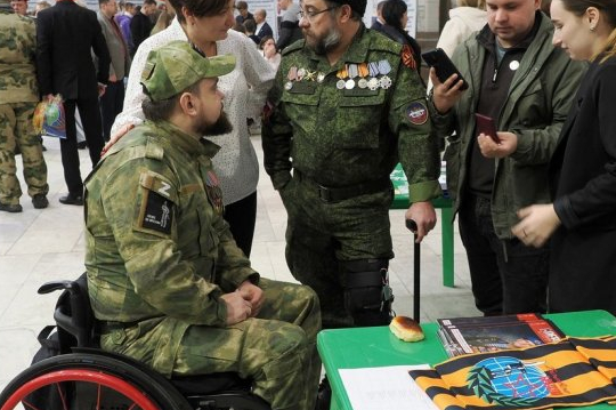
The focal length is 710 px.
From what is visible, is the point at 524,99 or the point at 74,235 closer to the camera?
the point at 524,99

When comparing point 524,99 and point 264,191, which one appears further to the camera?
point 264,191

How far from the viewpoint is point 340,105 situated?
7.09 feet

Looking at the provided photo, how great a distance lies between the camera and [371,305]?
227 centimetres

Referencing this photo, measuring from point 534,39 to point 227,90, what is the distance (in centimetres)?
98

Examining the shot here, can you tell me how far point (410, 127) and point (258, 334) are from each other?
0.78 m

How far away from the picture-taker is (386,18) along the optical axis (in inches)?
200

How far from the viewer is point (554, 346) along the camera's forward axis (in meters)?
1.41

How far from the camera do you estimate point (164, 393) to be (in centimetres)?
169

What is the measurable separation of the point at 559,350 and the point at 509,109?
0.99m

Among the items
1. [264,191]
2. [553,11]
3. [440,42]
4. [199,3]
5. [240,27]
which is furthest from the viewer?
[240,27]

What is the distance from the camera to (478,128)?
2147 millimetres

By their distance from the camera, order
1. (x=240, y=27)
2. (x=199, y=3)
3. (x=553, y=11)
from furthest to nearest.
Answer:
(x=240, y=27) > (x=199, y=3) > (x=553, y=11)

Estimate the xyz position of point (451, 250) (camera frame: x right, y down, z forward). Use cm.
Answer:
(73, 23, 362)

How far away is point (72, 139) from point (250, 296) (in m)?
3.74

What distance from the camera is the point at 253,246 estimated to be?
4408 mm

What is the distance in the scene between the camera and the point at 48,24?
199 inches

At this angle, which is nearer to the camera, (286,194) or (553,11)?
(553,11)

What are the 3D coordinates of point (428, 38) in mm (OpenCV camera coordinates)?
(1379, -1909, 8104)

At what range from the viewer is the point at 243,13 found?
9.95 meters

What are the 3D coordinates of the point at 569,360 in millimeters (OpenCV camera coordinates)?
(510, 302, 1359)

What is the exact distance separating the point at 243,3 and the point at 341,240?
8382mm

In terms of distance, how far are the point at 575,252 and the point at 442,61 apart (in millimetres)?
727
